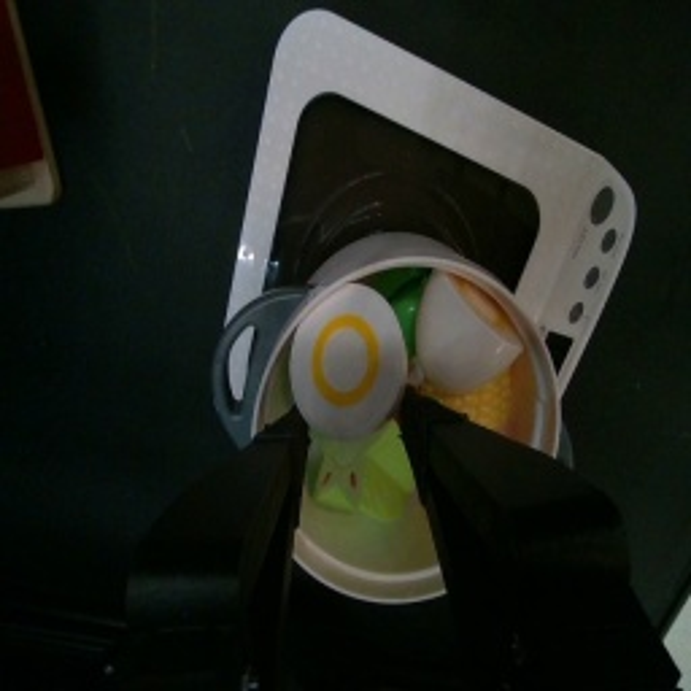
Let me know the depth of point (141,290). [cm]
Point (141,290) sits about 23.8 cm away.
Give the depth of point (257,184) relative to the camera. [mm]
204 mm or so.
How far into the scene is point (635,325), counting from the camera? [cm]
The depth is 24.7 cm.
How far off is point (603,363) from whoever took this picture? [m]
It's about 0.255 m away.
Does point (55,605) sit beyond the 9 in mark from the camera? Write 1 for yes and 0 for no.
1
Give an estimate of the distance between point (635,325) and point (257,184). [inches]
~8.8 in
